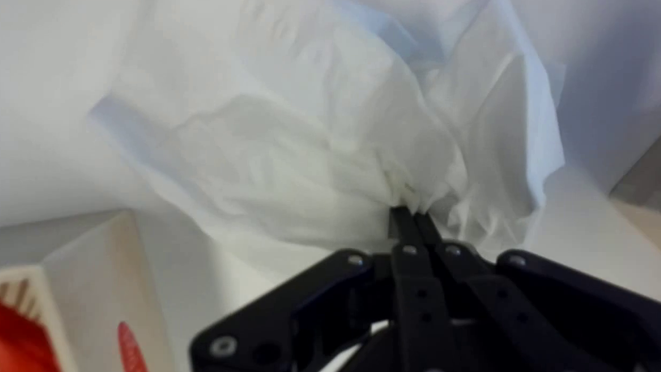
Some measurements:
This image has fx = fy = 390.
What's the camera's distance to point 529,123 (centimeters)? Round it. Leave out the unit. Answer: 15
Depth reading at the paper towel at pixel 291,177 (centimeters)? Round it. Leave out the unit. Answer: 16
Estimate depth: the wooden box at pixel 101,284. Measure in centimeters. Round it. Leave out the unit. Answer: 14
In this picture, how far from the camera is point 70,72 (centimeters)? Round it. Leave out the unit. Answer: 16
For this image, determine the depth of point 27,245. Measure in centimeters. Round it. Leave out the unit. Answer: 14
